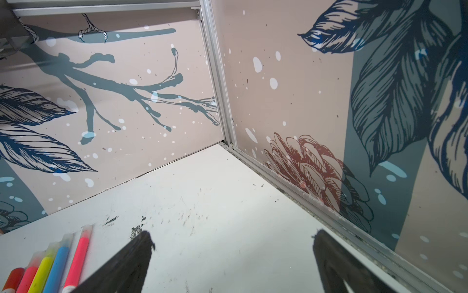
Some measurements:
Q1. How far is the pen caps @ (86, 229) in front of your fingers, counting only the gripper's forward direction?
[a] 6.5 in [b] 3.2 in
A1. [a]

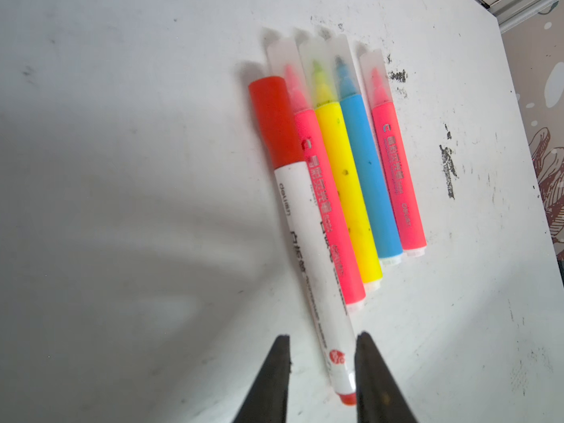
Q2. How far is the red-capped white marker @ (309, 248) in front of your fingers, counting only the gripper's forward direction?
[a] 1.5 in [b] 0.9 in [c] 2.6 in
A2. [a]

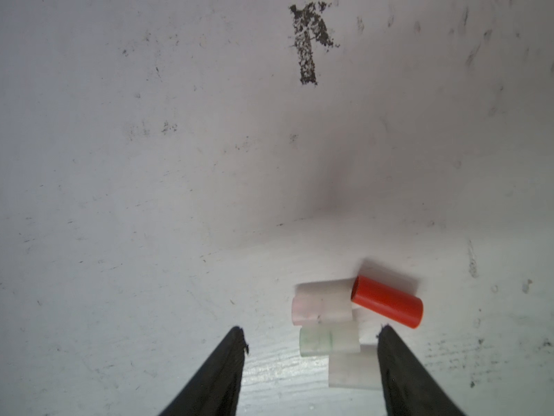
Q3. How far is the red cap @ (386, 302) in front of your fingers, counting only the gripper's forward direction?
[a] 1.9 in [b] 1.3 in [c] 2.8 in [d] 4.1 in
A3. [b]

